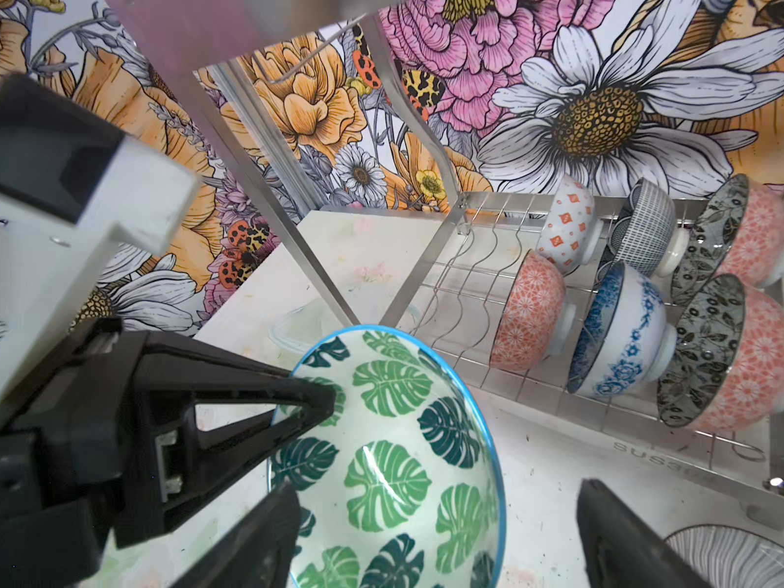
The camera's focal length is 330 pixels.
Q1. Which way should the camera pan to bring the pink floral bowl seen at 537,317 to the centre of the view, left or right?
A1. Right.

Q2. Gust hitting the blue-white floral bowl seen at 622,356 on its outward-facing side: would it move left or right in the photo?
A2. Left.

